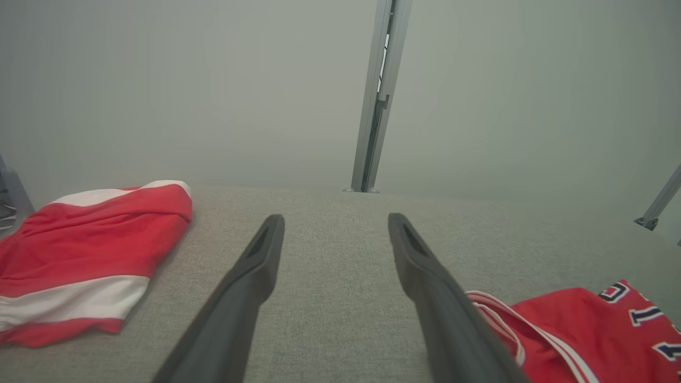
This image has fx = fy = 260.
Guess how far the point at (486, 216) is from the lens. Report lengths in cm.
41.1 cm
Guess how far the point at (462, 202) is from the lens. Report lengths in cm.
46.1 cm
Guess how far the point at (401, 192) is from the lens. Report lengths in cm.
77.9 cm
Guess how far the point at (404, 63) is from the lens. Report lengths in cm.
61.0 cm
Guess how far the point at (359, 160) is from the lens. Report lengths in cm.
71.9 cm
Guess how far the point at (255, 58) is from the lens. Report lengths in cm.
57.5 cm
